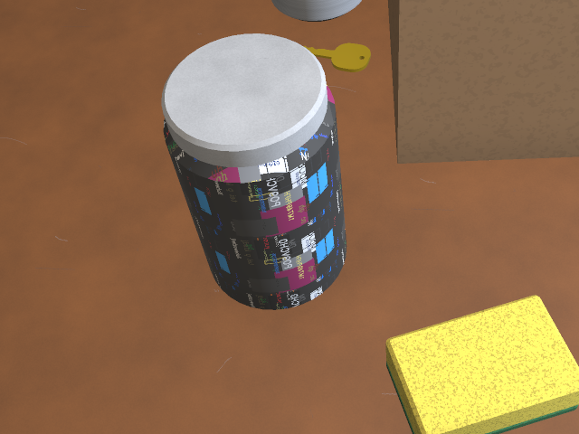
In camera coordinates, the key located at (346, 56) has a depth of 57 cm.
A straight line from the jar located at (259, 166) to the key located at (346, 56) would be 25 cm long.
The depth of the jar located at (259, 166) is 34 cm.
In this image, the depth of point (411, 153) is roughly 49 cm.
From the look of it, point (256, 402) is 41 cm from the camera.
Measured from the camera, point (250, 279) is 42 cm away.
